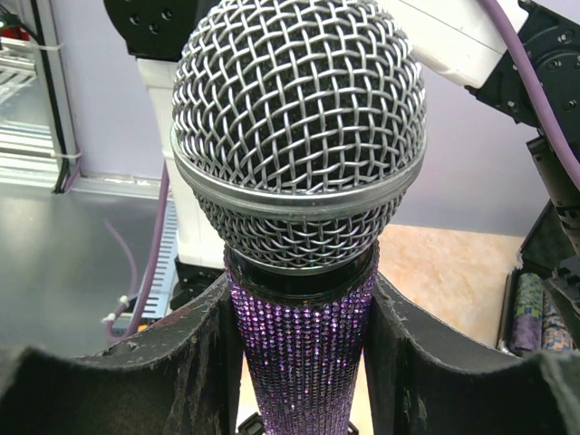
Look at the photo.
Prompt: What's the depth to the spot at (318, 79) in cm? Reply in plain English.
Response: The depth is 7 cm.

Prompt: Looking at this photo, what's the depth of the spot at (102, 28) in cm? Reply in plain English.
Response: 57 cm.

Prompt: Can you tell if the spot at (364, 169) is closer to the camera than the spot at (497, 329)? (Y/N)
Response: Y

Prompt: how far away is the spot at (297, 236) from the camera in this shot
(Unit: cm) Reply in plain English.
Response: Roughly 8 cm.

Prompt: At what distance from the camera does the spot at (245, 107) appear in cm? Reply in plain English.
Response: The camera is 7 cm from the spot at (245, 107).

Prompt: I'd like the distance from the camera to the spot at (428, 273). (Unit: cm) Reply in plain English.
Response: Estimated at 65 cm.

